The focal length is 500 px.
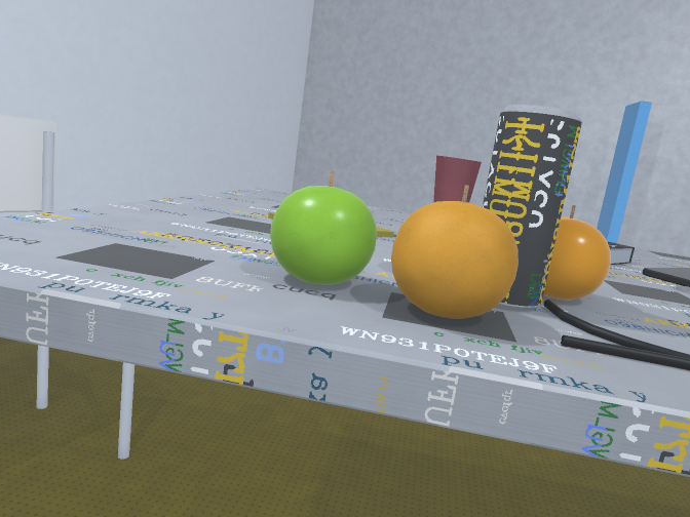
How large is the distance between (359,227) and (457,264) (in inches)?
2.80

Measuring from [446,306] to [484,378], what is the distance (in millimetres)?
60

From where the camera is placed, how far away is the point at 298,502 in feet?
4.247

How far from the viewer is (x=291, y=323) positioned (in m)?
0.254

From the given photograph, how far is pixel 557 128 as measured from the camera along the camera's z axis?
309 mm

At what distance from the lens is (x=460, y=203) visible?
287 mm

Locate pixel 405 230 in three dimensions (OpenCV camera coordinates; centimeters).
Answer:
(3.5, -1.6, 28.8)

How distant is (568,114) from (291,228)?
0.187m

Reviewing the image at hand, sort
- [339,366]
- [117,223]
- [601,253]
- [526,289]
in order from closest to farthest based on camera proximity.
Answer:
1. [339,366]
2. [526,289]
3. [601,253]
4. [117,223]

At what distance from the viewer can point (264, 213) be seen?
2.067 ft

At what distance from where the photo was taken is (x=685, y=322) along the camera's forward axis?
371 millimetres

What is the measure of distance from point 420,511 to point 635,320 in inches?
44.83

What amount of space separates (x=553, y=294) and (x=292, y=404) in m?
1.526

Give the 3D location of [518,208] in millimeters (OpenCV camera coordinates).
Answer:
(112, -32, 322)

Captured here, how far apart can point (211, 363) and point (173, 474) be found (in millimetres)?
1273

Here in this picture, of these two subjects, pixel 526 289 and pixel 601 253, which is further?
pixel 601 253

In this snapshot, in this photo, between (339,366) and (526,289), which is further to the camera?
(526,289)

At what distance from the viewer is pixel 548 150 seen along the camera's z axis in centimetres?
31.2

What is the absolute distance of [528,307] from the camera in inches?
13.17

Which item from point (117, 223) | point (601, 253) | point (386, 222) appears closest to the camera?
point (601, 253)

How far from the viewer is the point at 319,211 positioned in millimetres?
303

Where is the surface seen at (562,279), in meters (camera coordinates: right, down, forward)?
(0.158, 0.015, 0.360)
